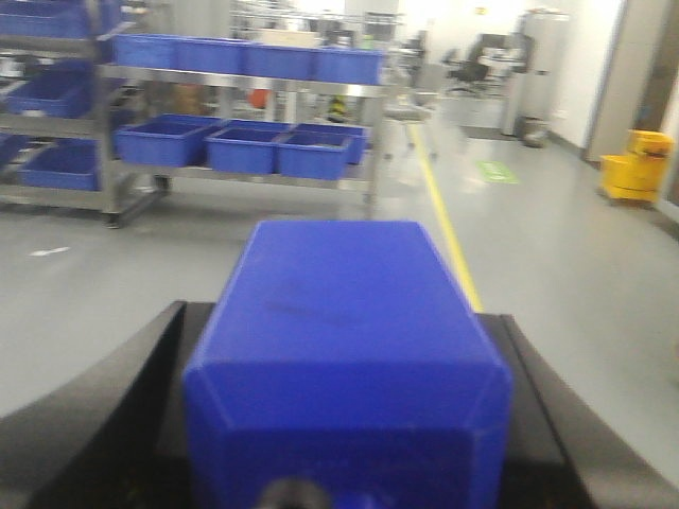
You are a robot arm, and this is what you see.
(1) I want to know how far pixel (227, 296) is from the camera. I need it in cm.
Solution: Approximately 9.0 cm
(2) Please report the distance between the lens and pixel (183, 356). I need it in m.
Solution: Approximately 0.099 m
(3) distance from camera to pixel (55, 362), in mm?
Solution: Approximately 1681 mm
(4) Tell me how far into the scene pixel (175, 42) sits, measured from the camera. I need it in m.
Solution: Approximately 2.140 m
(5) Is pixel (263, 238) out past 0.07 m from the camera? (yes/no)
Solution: Yes
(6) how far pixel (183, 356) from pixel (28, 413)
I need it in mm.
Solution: Approximately 30 mm
